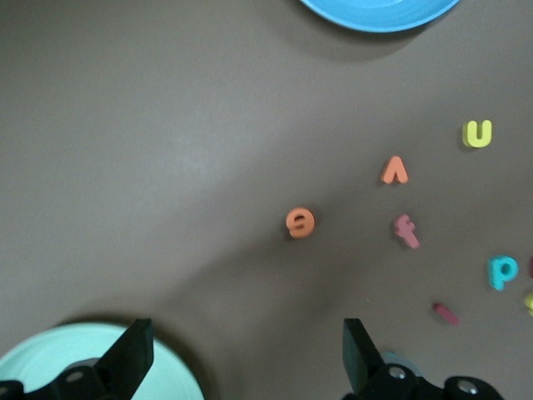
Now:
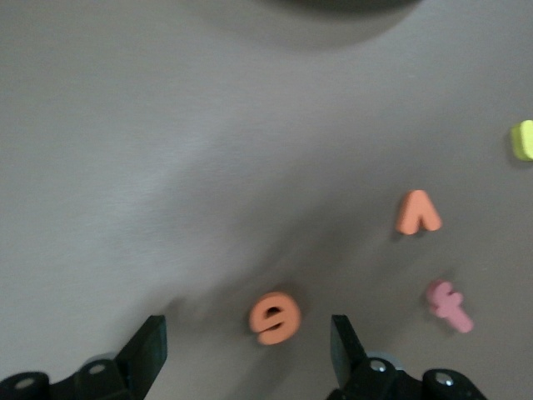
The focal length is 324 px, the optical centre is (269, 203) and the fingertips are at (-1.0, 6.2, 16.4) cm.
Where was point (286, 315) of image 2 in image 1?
[306, 221]
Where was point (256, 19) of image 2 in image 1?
[310, 38]
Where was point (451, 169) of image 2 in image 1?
[420, 146]
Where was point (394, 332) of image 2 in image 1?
[370, 242]
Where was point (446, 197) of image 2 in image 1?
[414, 163]
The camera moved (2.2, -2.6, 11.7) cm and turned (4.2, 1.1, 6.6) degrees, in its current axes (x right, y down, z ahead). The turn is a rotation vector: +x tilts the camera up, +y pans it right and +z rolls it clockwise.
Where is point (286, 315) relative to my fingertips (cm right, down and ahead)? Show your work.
Match in image 1: (306, 221)
Lens distortion: small
Corrected for the turn = (306, 221) rotated by (-4.2, -1.1, -6.6) degrees = (303, 241)
Disparity in y = 241 - 315 = -74 px
Pixels from centre = 241 - 203 = 38 px
Depth = (focal length * move down - pixels from centre * move ahead) / disparity = (324 * (-2.6) - 38 * 11.7) / (-74) = (-842.4 - 444.6) / (-74) = -1287 / (-74) = 17.4 cm
Right of the camera = (x - centre x) * depth / focal length = (286 - 269) * 17.4 / 324 = 0.9 cm
Down from the camera = (y - centre y) * depth / focal length = (315 - 203) * 17.4 / 324 = 6.0 cm
Offset = (right, down, depth) - fingertips = (0.9, 6.0, 17.4) - (-1.0, 6.2, 16.4) = (1.9, -0.2, 1.0) cm
Between the fingers? maybe
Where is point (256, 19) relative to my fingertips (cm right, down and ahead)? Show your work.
Match in image 1: (310, 38)
Lens distortion: small
Corrected for the turn = (310, 38) rotated by (-4.2, -1.1, -6.6) degrees = (285, 64)
Disparity in y = 64 - 19 = 45 px
Pixels from centre = 64 - 203 = -139 px
Depth = (focal length * move down - pixels from centre * move ahead) / disparity = (324 * (-2.6) - (-139) * 11.7) / 45 = (-842.4 - (-1626.3)) / 45 = 783.9 / 45 = 17.4 cm
Right of the camera = (x - centre x) * depth / focal length = (256 - 269) * 17.4 / 324 = -0.7 cm
Down from the camera = (y - centre y) * depth / focal length = (19 - 203) * 17.4 / 324 = -9.9 cm
Offset = (right, down, depth) - fingertips = (-0.7, -9.9, 17.4) - (-1.0, 6.2, 16.4) = (0.3, -16.1, 1.0) cm
Between the fingers? no
